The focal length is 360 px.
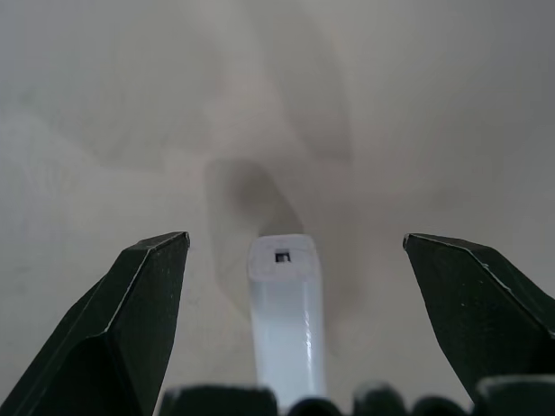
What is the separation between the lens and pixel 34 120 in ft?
0.394

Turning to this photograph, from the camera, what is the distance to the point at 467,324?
0.077 metres

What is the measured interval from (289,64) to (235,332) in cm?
10.5

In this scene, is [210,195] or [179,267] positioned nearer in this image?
[179,267]

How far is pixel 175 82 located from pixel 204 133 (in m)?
0.020

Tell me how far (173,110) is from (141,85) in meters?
0.013

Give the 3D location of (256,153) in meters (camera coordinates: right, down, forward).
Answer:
(-0.008, -0.020, 0.129)

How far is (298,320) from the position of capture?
0.355 feet

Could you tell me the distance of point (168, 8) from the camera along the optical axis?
0.374ft

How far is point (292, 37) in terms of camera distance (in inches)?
4.68

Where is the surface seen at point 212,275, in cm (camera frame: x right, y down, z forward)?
(-2.6, 2.6, 14.0)

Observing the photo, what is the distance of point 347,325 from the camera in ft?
0.436

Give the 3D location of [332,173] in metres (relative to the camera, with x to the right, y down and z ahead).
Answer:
(0.020, -0.013, 0.131)

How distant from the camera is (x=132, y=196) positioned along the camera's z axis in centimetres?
13.0

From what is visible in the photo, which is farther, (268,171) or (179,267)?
(268,171)

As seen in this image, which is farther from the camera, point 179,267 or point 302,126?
point 302,126

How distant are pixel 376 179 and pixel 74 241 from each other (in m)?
0.116

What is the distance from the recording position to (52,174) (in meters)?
0.125

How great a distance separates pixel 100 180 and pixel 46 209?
23 mm

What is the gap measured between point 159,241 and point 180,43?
7.0 centimetres

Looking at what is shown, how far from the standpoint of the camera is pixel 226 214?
0.134 m
